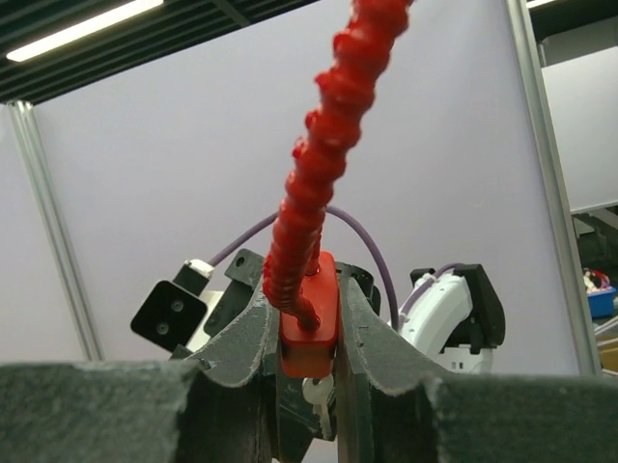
<question>From the camera's viewpoint, is the surface at column 581, row 42 closer in than the surface at column 184, row 32?</question>
<answer>no</answer>
<question>What's the depth of the surface at column 432, row 444 in this frame? [centimetres]</question>
<answer>I'd estimate 3.7 centimeters.</answer>
<question>Depth to the surface at column 402, row 229, please. [centimetres]</question>
<answer>The depth is 79.1 centimeters.</answer>
<question>Is the surface at column 132, row 139 more distant from the camera than 53 centimeters?</question>
<answer>yes</answer>
<question>What's the camera depth reading for the surface at column 448, row 62? [centimetres]</question>
<answer>73.8 centimeters.</answer>
